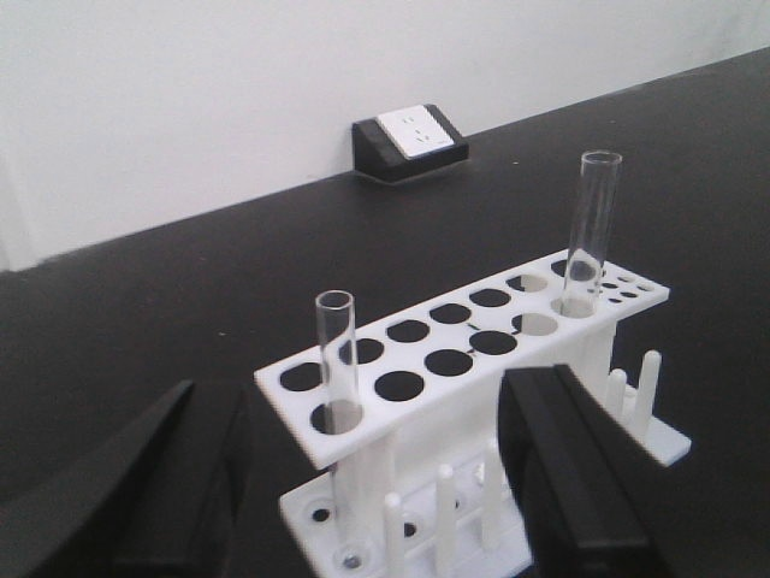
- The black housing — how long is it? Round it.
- Approximately 0.15 m
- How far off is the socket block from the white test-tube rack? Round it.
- Approximately 0.61 m
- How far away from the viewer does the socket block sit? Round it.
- Approximately 0.82 m
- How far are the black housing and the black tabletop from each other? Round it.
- Approximately 0.36 m
